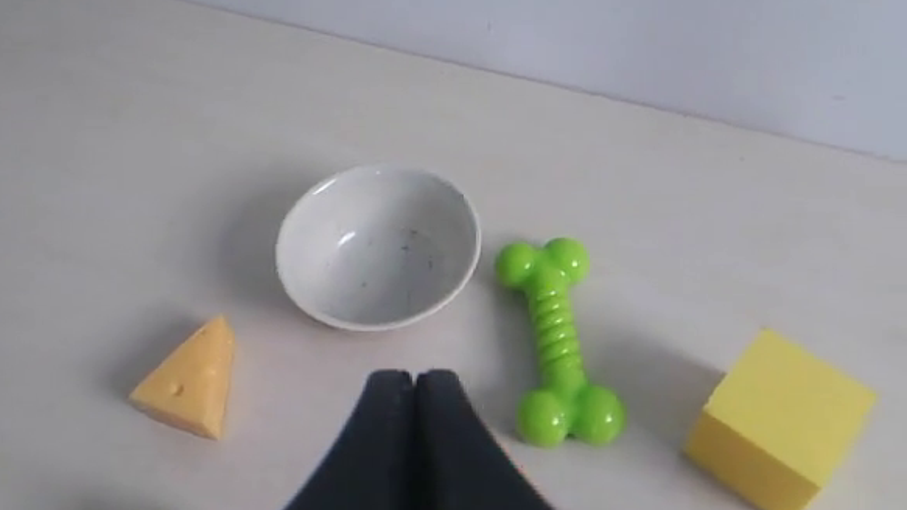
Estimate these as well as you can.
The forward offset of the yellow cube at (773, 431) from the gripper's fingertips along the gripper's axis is 0.21 meters.
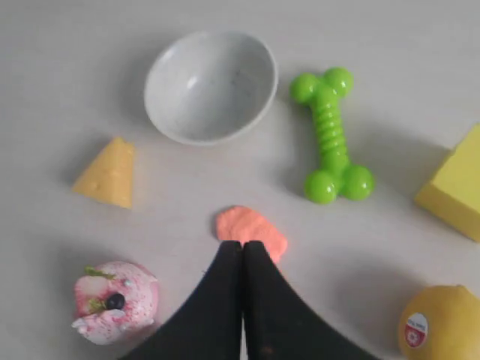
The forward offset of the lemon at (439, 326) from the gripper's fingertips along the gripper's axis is 0.09 meters.
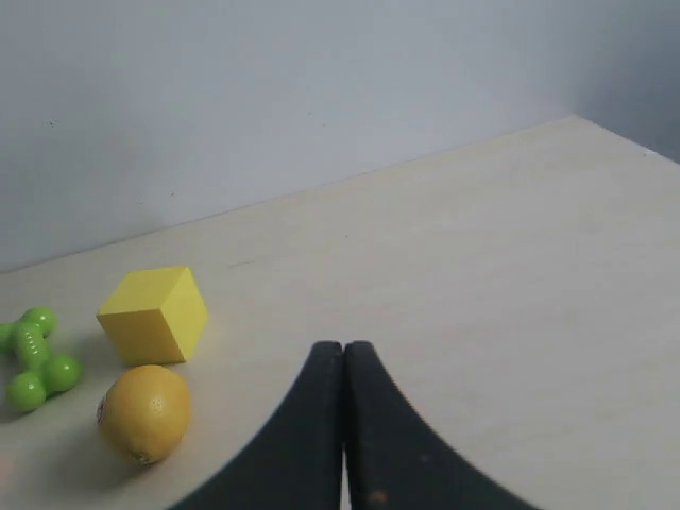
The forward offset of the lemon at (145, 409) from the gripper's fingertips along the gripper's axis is 0.18 meters.
